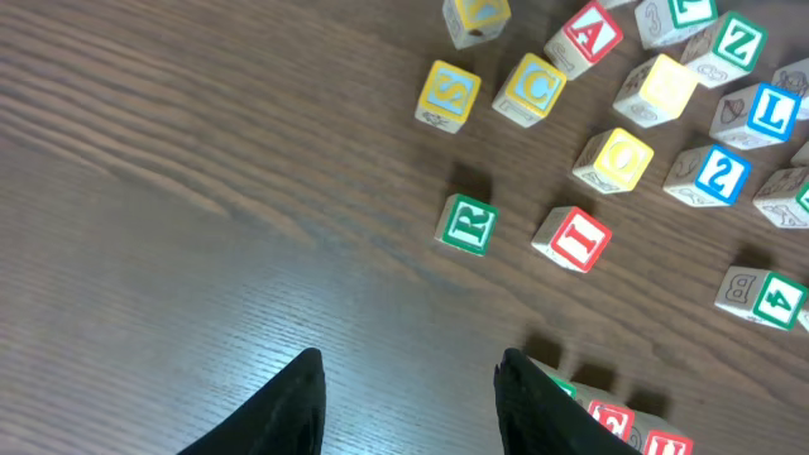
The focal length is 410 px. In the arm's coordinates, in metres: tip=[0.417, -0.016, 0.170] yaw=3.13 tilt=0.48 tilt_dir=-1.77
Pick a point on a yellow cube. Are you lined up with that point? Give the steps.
Yellow cube: pixel (613, 159)
Going straight down, the gripper lands at: (380, 282)
Offset right in the image ~ 0.140 m
Offset up in the image ~ 0.078 m
Image right, in the arm's axes = (cos(yaw), sin(yaw)) = (cos(3.13), sin(3.13)) = (-1.000, 0.012)
Image up, in the arm's axes = (-sin(yaw), cos(yaw)) = (-0.012, -1.000)
Move = offset right * image right + offset up * image up = 0.140 * (-1.000, 0.012) + 0.078 * (-0.012, -1.000) = (-0.141, -0.076) m
Target = tip + move = (0.417, -0.016) + (-0.141, -0.076) = (0.276, -0.092) m
Distance to move = sqrt((-0.141)**2 + (-0.076)**2) = 0.160 m
Lined up (within 0.02 m)? 0.160 >= 0.02, so no
